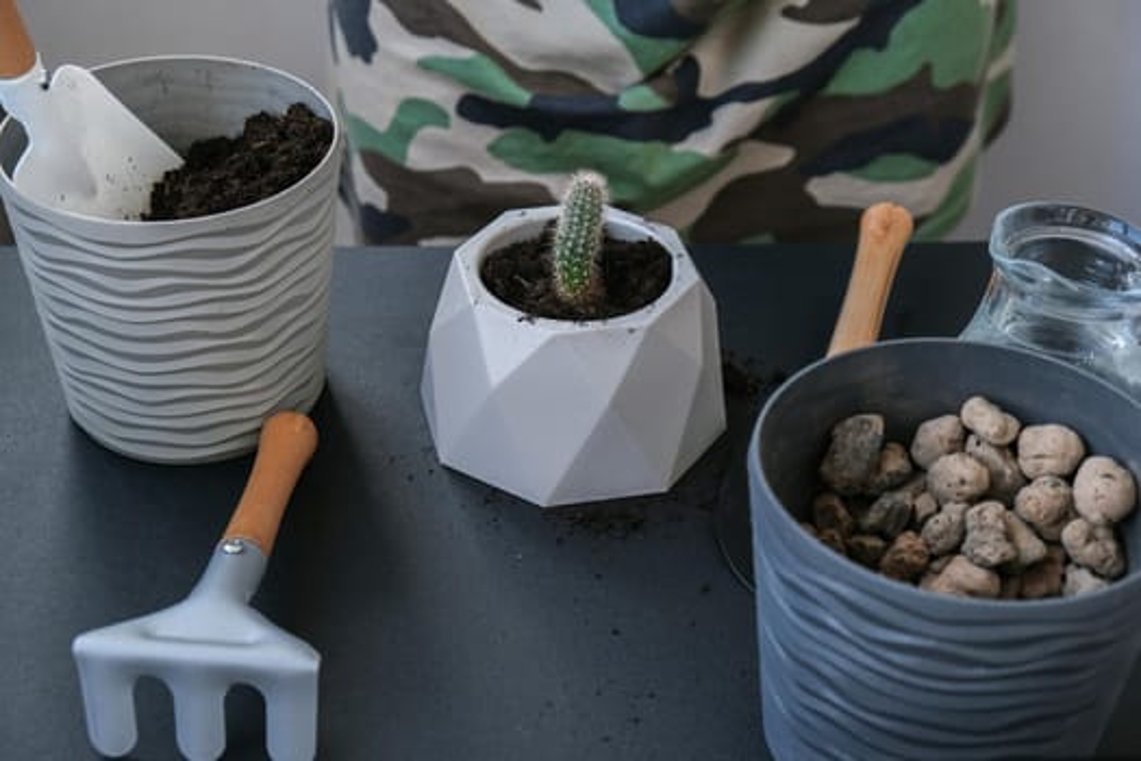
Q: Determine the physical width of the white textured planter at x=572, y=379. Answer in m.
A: ~0.125 m.
